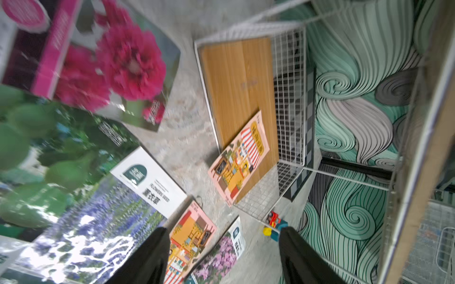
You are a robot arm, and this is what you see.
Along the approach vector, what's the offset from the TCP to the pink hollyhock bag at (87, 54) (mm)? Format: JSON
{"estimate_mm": 115}
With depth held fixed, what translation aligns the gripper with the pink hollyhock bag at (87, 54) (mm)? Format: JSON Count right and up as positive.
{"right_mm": -136, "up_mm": 91}
